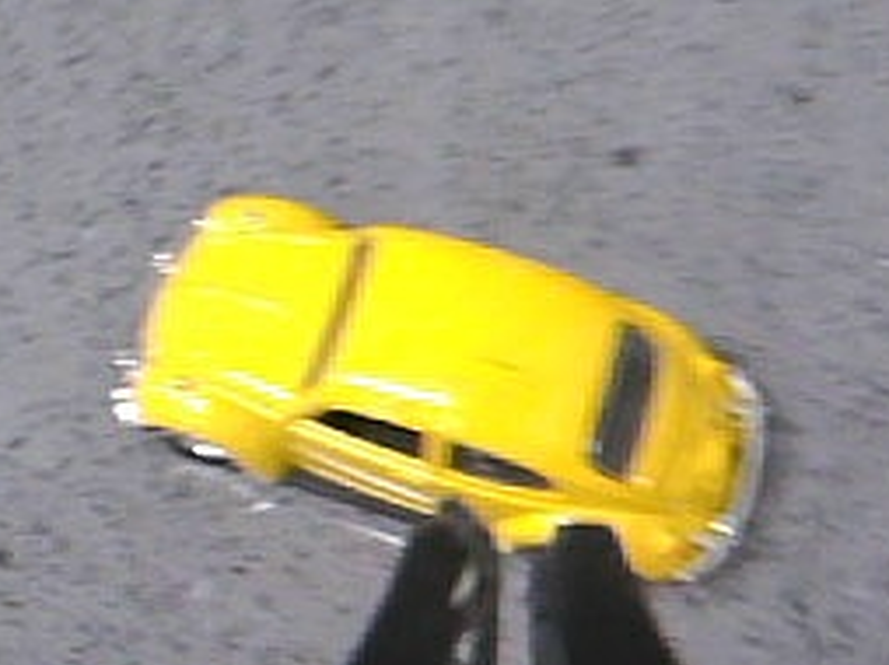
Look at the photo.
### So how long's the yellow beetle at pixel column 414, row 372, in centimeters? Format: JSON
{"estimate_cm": 11}

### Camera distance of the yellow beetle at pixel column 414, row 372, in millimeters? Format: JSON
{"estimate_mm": 278}

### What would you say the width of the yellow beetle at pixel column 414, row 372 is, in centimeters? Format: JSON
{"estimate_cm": 5}

